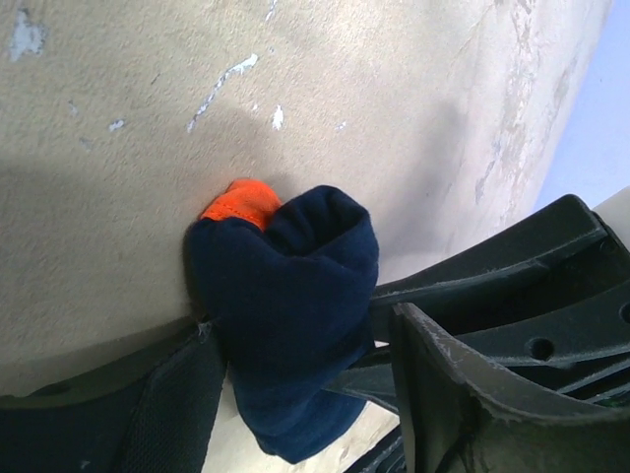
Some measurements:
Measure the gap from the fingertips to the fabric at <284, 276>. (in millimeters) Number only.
34
